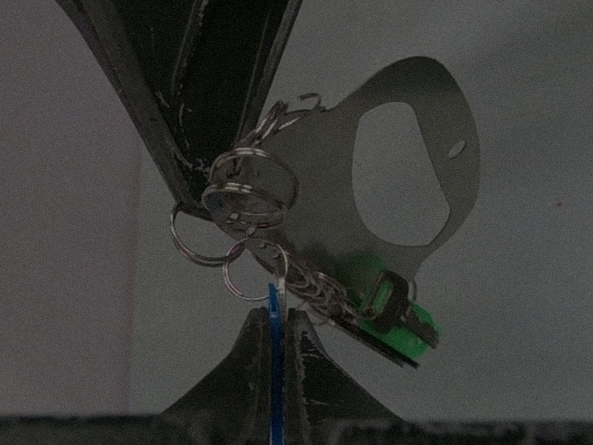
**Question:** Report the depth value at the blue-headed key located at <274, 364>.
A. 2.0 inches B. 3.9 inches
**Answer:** B

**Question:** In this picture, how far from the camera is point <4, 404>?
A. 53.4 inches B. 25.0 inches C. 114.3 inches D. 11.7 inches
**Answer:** B

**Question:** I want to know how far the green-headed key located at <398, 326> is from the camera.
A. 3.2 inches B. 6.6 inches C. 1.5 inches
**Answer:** B

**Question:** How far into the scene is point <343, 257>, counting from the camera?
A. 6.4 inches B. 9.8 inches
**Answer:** A

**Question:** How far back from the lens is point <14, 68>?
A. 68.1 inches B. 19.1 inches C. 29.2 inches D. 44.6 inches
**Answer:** C

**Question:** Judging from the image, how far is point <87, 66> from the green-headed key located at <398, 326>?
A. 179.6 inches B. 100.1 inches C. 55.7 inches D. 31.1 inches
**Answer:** D

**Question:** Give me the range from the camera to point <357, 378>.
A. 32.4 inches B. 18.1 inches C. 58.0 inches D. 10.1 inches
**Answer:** B

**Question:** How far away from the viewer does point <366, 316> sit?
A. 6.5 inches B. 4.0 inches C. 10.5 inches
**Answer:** A

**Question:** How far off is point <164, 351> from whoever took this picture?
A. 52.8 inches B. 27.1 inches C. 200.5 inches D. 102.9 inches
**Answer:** B

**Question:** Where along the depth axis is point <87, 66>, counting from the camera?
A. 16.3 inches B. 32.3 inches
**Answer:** B

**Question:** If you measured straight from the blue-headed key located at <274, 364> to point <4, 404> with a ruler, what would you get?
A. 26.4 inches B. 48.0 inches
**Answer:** A

